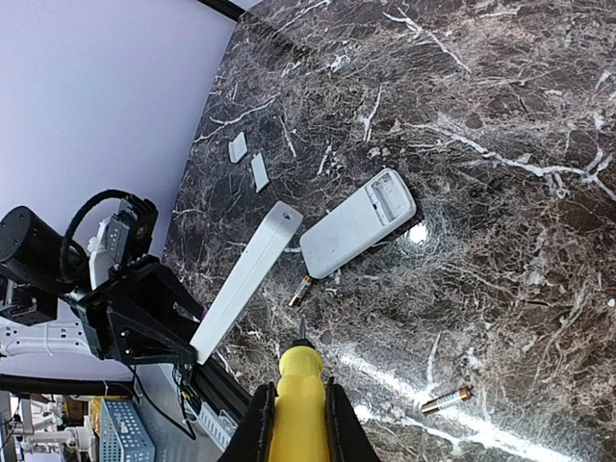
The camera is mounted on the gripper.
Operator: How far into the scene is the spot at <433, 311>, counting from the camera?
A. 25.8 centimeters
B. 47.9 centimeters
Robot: A
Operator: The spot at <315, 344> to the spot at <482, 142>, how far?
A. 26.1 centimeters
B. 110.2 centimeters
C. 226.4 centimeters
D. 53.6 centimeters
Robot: A
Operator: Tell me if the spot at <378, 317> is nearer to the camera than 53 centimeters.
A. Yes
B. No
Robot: A
